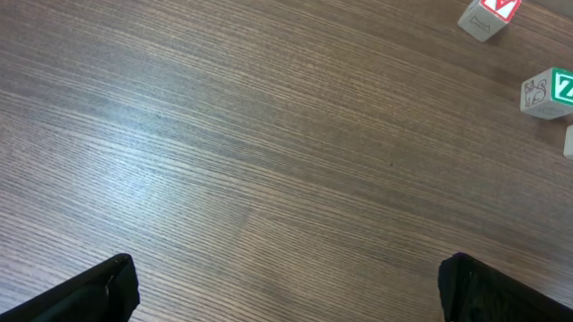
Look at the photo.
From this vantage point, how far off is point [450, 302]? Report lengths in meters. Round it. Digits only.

0.09

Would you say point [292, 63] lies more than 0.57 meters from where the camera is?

no

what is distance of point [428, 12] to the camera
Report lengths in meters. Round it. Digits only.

0.28

